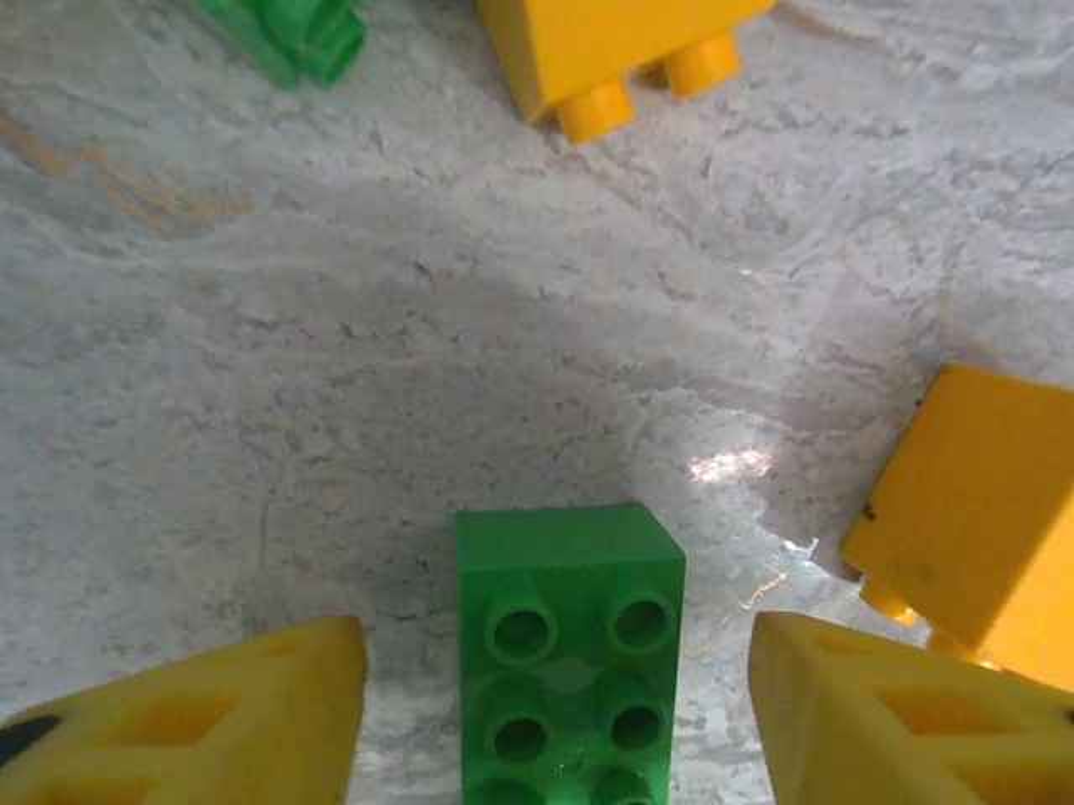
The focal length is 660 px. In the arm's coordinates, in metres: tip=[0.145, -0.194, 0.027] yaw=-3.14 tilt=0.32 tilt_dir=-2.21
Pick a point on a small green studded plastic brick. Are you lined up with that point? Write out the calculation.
Small green studded plastic brick: at (568, 579)
Spot straight below the gripper: (554, 651)
Error right in the image ≈ 0.001 m
Error up in the image ≈ 0.012 m
Image right, in the arm's axes = (cos(yaw), sin(yaw)) = (cos(-3.14), sin(-3.14)) = (-1.000, -0.002)
Image up, in the arm's axes = (-sin(yaw), cos(yaw)) = (0.002, -1.000)
Move = error right × image right + error up × image up = 0.001 × (-1.000, -0.002) + 0.012 × (0.002, -1.000) = (-0.001, -0.012) m
Target = tip + move = (0.145, -0.194) + (-0.001, -0.012) = (0.144, -0.206) m
Distance to move = √((-0.001)² + (-0.012)²) = 0.012 m
Lined up (within 0.02 m)? 0.012 < 0.02, so yes
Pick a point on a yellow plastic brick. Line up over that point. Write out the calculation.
Yellow plastic brick: at (621, 51)
Spot straight below the gripper: (554, 651)
Error right in the image ≈ 0.007 m
Error up in the image ≈ 0.078 m
Image right, in the arm's axes = (cos(yaw), sin(yaw)) = (cos(-3.14), sin(-3.14)) = (-1.000, -0.002)
Image up, in the arm's axes = (-sin(yaw), cos(yaw)) = (0.002, -1.000)
Move = error right × image right + error up × image up = 0.007 × (-1.000, -0.002) + 0.078 × (0.002, -1.000) = (-0.007, -0.078) m
Target = tip + move = (0.145, -0.194) + (-0.007, -0.078) = (0.138, -0.272) m
Distance to move = √((-0.007)² + (-0.078)²) = 0.078 m
Already lined up (within 0.02 m)? 0.078 ≥ 0.02, so no
